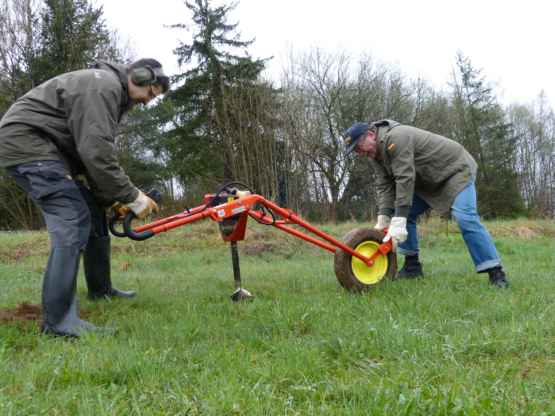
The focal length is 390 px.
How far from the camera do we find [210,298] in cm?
396

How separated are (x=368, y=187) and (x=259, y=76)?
30.1ft

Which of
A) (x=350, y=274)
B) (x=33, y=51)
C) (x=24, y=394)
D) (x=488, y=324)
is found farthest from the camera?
(x=33, y=51)

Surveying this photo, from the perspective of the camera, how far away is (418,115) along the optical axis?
2339cm

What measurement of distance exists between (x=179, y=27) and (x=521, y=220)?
18492 millimetres

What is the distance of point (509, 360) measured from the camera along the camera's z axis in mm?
2107

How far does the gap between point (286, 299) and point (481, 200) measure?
24.1 m

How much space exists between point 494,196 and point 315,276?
23.0 m

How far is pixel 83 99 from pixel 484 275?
4519mm

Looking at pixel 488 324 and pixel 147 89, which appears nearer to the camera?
pixel 488 324

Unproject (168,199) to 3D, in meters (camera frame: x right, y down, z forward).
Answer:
(-5.35, -0.39, 19.25)

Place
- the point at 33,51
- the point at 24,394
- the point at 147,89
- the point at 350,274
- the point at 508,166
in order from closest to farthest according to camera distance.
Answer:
the point at 24,394 < the point at 147,89 < the point at 350,274 < the point at 33,51 < the point at 508,166

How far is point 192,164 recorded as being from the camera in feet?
62.7

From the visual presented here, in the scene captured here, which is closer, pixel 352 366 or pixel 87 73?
pixel 352 366

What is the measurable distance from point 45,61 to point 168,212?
7.46 meters

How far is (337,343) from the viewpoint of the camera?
2.38m

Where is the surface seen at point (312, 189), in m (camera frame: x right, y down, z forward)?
(1.74, -0.94, 19.64)

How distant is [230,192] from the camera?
3.93 meters

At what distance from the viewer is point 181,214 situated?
373cm

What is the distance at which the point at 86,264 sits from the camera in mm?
3652

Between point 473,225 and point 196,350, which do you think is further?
point 473,225

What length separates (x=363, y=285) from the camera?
402 centimetres

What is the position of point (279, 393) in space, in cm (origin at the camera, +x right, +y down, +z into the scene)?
(1, 90, 192)
